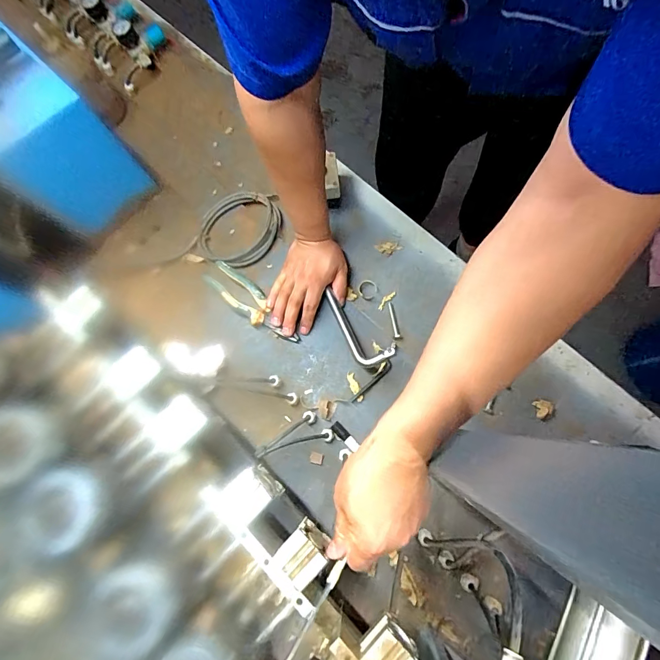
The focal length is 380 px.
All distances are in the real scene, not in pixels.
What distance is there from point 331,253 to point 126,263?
1.211 ft

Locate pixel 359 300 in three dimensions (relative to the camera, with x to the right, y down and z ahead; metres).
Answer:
(0.051, -0.050, 0.656)

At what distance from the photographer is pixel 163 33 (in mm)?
815

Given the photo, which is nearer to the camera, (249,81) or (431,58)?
(249,81)

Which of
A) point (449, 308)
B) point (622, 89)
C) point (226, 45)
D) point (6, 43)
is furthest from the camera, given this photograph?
point (6, 43)

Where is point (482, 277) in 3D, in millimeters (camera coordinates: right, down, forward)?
(122, -42, 309)

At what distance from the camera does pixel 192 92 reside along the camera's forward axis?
2.632 ft

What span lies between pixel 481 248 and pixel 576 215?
0.074 metres

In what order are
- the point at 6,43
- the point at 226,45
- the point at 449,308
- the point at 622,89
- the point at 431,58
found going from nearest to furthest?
the point at 622,89, the point at 449,308, the point at 226,45, the point at 431,58, the point at 6,43

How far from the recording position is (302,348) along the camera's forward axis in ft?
2.103

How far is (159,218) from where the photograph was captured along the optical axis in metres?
0.714

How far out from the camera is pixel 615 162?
0.768 ft

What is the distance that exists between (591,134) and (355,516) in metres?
0.330

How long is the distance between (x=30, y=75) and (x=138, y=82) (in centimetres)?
30.1

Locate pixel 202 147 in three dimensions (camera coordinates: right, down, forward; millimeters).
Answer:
(-255, -364, 766)

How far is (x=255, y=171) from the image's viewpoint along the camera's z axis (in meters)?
0.738

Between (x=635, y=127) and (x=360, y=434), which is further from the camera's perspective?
(x=360, y=434)

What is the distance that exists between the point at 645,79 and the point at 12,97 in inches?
27.64

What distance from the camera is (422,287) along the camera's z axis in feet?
2.176

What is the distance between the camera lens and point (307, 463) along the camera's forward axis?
598 mm

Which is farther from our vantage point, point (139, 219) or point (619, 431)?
point (139, 219)

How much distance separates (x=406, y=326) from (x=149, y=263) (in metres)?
0.465

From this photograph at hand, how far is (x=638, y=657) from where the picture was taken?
11.70 inches
